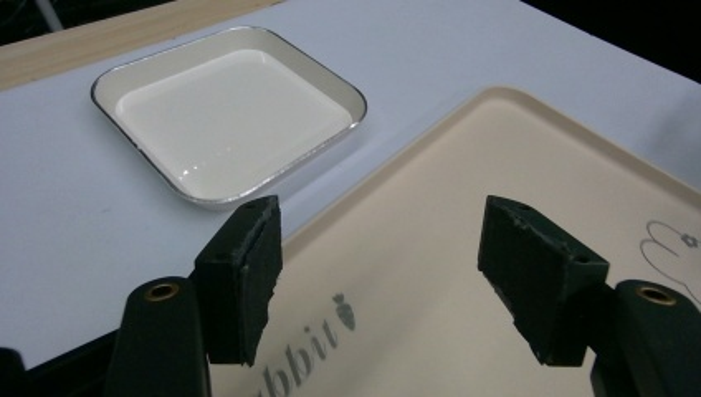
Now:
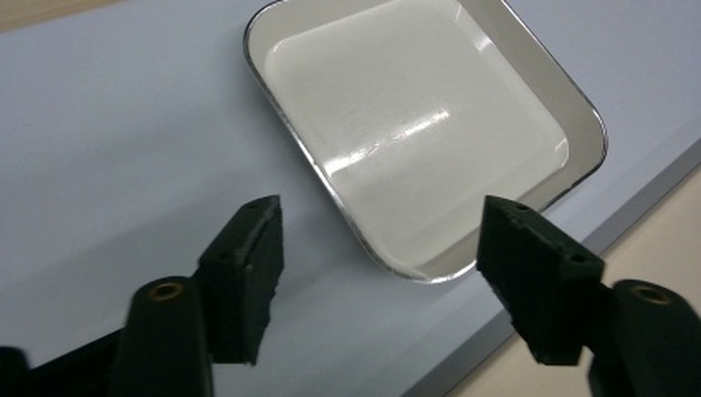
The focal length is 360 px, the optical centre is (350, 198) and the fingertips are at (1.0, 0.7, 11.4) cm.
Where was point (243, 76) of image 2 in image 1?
[97, 116]
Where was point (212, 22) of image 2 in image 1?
[74, 89]
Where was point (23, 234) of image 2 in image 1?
out of view
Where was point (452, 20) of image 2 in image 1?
[260, 63]
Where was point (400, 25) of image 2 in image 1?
[221, 71]
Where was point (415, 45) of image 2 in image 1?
[232, 80]
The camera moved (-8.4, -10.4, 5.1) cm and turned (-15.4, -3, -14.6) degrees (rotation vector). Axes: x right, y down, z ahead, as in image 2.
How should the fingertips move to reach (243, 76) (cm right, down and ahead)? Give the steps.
In image 1: (97, 116)
Lens distortion: small
With the camera's turn undone = (97, 116) rotated by (15.4, 3, 14.6) degrees = (138, -57)
Shift in y = -57 - 76 = -133 px
Pixels from centre = -57 - 198 = -255 px
Depth = (focal length · move down - pixels from centre · move ahead) / shift = (360 · (-10.4) - (-255) · 5.1) / (-133) = (-3744 - (-1300.5)) / (-133) = -2443.5 / (-133) = 18.4 cm
Right of the camera = (x - centre x) · depth / focal length = (243 - 350) · 18.4 / 360 = -5.5 cm
Down from the camera = (y - centre y) · depth / focal length = (76 - 198) · 18.4 / 360 = -6.2 cm
Offset = (right, down, depth) - fingertips = (-5.5, -6.2, 18.4) - (1.0, 0.7, 11.4) = (-6.5, -6.9, 7.0) cm
Would the fingertips close on that exact spot? no
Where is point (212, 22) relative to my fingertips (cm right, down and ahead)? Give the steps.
In image 1: (74, 89)
Lens distortion: small
With the camera's turn undone = (74, 89) rotated by (15.4, 3, 14.6) degrees = (116, -97)
Shift in y = -97 - 22 = -119 px
Pixels from centre = -97 - 198 = -295 px
Depth = (focal length · move down - pixels from centre · move ahead) / shift = (360 · (-10.4) - (-295) · 5.1) / (-119) = (-3744 - (-1504.5)) / (-119) = -2239.5 / (-119) = 18.8 cm
Right of the camera = (x - centre x) · depth / focal length = (212 - 350) · 18.8 / 360 = -7.2 cm
Down from the camera = (y - centre y) · depth / focal length = (22 - 198) · 18.8 / 360 = -9.2 cm
Offset = (right, down, depth) - fingertips = (-7.2, -9.2, 18.8) - (1.0, 0.7, 11.4) = (-8.2, -9.9, 7.4) cm
Would the fingertips close on that exact spot? no
